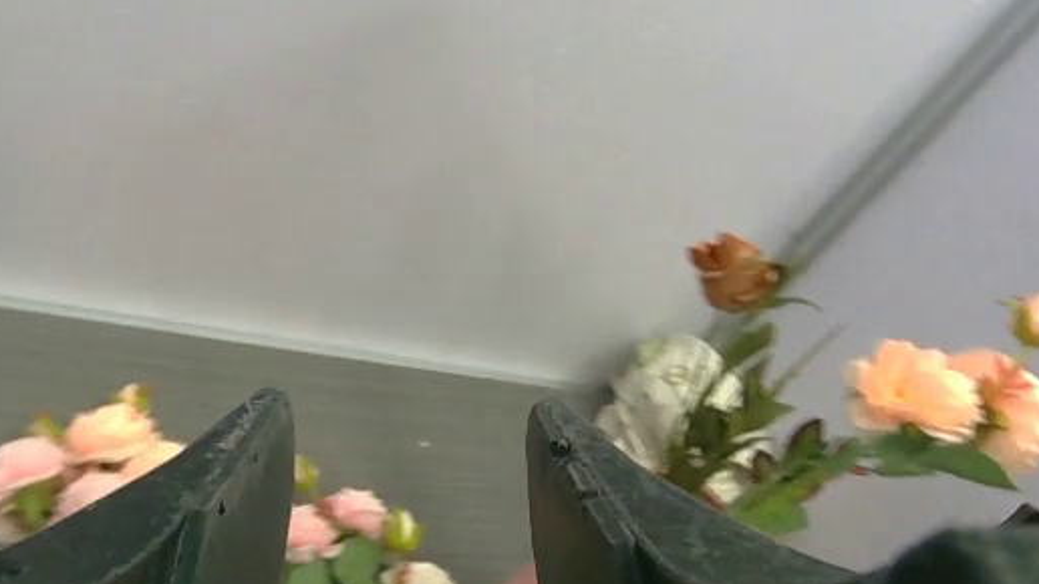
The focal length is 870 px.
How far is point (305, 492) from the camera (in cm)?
73.6
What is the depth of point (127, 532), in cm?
8.7
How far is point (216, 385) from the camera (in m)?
0.81
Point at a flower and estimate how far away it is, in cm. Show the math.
Position in the image: (909, 391)
Edges: (850, 382), (976, 397)
Apparent size = sqrt((976 - 850)^2 + (397 - 382)^2) = 127 px
True size: about 6.8 cm
Distance = focal length * true size / apparent size = 870 * 6.8 / 127 = 46.6 cm
